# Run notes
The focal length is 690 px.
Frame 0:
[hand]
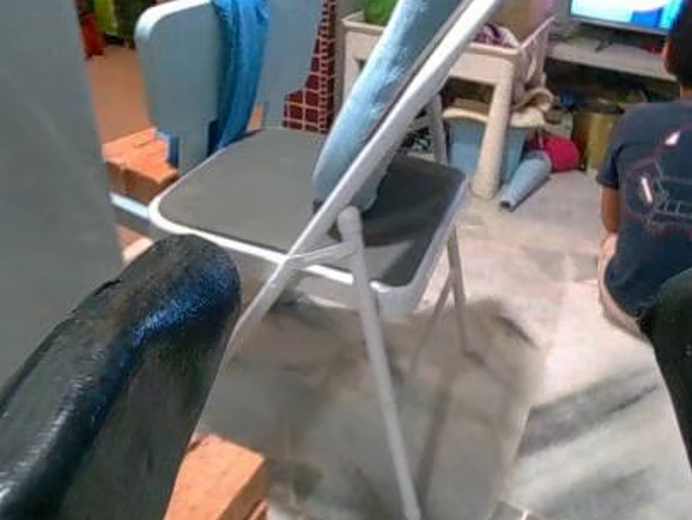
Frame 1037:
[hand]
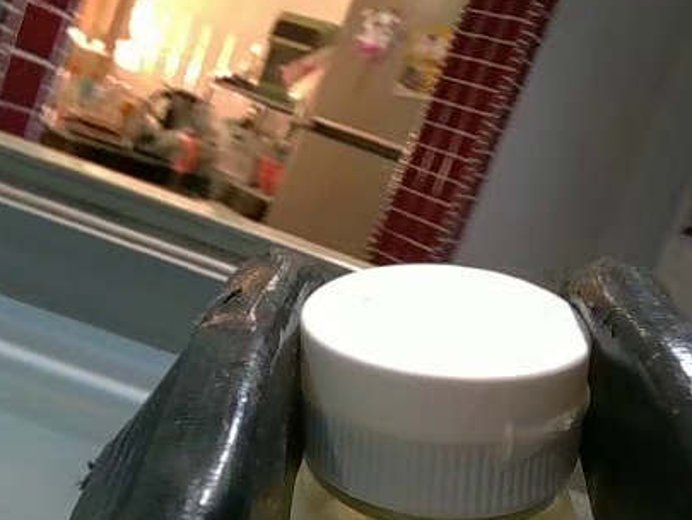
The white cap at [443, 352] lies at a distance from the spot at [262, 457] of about 2.2cm.
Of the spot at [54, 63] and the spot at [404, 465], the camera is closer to the spot at [404, 465].
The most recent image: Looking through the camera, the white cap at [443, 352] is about 7.3cm away.
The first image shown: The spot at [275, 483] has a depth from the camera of 105.7cm.
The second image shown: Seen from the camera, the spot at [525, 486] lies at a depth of 7.4cm.
